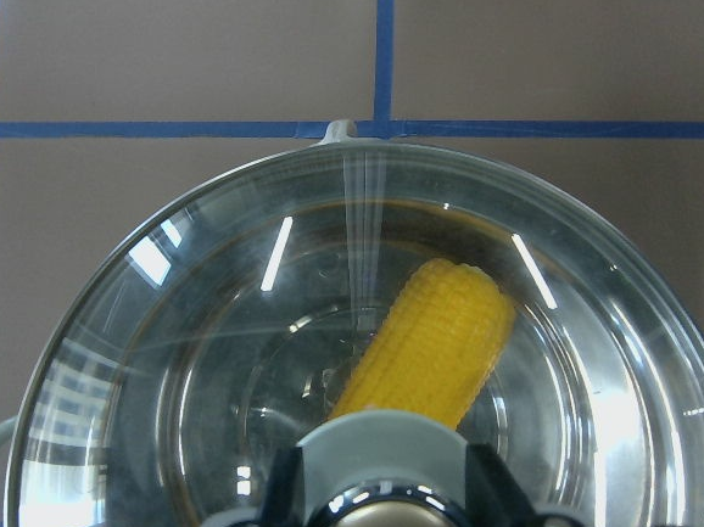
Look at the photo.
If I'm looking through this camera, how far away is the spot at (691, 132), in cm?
Approximately 33 centimeters.
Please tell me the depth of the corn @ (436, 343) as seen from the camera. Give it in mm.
Approximately 230 millimeters.
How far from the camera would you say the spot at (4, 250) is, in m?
Approximately 0.33 meters.
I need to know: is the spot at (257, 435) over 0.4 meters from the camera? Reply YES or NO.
NO.
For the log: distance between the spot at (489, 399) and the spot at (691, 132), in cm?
Approximately 20 centimeters.
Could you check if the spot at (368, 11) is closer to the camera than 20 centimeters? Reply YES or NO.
NO.
